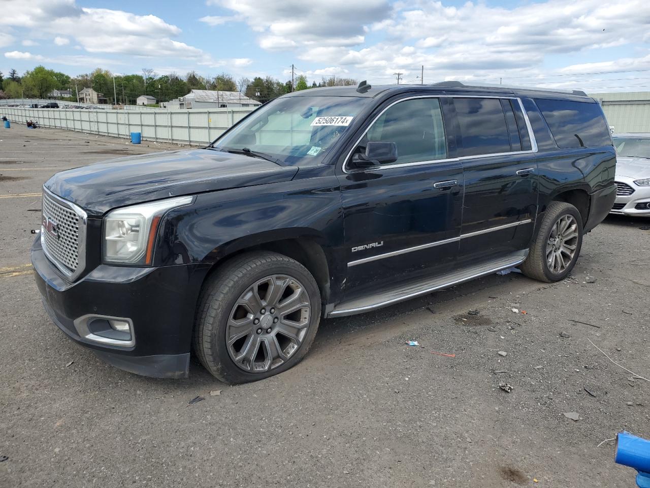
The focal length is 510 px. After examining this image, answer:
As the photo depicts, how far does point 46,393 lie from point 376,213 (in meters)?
2.48

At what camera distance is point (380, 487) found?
246cm

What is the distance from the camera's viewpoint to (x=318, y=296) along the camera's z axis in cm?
355

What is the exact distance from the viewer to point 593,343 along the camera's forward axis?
413 cm

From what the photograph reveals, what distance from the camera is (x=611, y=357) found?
390cm

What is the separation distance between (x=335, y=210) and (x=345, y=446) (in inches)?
59.7

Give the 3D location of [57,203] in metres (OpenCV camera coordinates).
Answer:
(-1.72, -0.26, 3.27)

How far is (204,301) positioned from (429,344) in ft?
6.15

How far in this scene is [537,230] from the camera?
5.20 meters

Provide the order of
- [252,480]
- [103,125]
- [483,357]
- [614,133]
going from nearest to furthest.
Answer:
[252,480] → [483,357] → [614,133] → [103,125]

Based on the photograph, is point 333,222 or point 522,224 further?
point 522,224

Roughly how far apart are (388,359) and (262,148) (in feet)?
6.32

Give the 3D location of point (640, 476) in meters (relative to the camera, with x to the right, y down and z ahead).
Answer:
(0.97, 0.71, 1.56)

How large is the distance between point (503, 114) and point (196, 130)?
81.0 feet

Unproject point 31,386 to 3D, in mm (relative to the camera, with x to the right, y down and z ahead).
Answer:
(-1885, 911, 3266)

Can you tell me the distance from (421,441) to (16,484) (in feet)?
6.69

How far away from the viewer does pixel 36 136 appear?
36406mm

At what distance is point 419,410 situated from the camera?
3.12m

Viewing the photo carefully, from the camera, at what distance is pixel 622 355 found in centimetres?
394

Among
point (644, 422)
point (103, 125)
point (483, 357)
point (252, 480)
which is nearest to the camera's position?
point (252, 480)

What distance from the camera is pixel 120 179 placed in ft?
10.5

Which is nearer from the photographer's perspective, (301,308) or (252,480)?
(252,480)

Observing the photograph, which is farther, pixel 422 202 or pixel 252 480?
pixel 422 202
